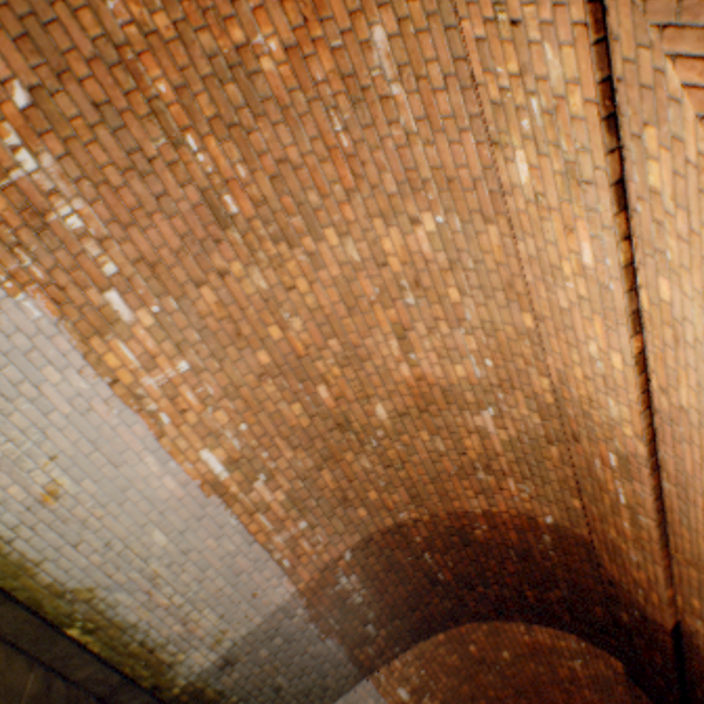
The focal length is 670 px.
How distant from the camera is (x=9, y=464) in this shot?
4.96 meters

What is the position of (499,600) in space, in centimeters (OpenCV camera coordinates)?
(183, 306, 793)

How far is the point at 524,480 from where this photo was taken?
6.10 m

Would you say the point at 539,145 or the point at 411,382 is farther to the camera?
the point at 411,382

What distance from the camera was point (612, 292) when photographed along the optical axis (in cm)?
344

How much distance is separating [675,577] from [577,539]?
4.17 feet

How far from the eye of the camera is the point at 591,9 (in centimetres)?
259

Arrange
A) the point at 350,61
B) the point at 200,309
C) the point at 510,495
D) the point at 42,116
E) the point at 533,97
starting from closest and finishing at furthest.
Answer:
the point at 533,97
the point at 350,61
the point at 42,116
the point at 200,309
the point at 510,495

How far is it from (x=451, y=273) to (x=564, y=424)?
1425mm

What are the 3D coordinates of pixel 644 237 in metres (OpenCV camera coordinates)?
(1.41, -0.54, 3.15)

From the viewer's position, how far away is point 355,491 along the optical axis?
6.56 meters

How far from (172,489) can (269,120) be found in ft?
10.1

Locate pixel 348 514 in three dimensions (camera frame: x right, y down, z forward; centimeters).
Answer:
(-1, 166, 671)

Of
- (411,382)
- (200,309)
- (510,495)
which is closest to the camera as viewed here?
(200,309)

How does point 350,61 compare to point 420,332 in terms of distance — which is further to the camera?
point 420,332

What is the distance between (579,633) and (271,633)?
3.81 m

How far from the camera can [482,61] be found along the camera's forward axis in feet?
10.7

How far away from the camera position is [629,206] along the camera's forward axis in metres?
3.13

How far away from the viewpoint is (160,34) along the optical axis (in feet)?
13.3

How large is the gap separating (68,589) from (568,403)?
14.0 ft

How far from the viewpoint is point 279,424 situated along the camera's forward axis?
19.3 feet

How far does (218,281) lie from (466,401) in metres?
2.23
